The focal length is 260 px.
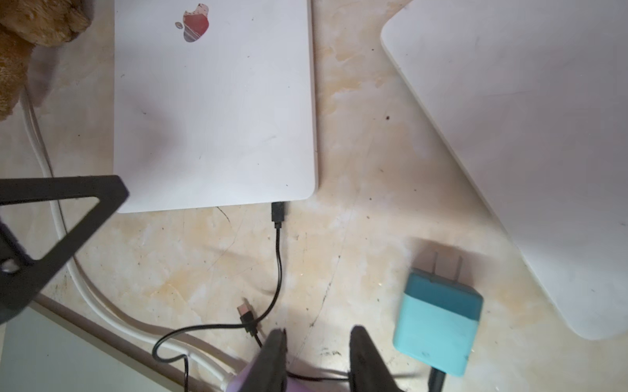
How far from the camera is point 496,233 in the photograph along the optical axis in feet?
0.545

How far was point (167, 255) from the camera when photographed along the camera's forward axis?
0.253m

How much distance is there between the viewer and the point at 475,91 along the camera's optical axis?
0.163 metres

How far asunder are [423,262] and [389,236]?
2.7cm

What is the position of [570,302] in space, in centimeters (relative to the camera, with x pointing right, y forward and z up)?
(14.0, 14.2, -5.4)

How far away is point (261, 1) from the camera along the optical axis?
0.218 meters

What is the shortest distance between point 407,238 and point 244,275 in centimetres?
13.6

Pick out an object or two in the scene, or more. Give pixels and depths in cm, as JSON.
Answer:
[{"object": "loose teal charger", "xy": [439, 324], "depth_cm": 15.0}, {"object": "black charger plug", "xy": [278, 212], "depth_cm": 20.6}]

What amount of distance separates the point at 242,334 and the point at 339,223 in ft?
0.400

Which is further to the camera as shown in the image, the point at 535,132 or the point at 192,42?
the point at 192,42

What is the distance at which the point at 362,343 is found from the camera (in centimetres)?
8.7

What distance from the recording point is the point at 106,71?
29.8cm

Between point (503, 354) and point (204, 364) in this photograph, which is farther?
point (204, 364)

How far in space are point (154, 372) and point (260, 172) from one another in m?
0.202

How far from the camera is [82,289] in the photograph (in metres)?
0.282

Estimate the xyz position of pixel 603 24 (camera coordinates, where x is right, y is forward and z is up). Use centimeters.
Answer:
(15.8, 14.4, 8.7)

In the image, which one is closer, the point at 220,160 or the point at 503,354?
the point at 503,354

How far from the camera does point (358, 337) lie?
90 mm
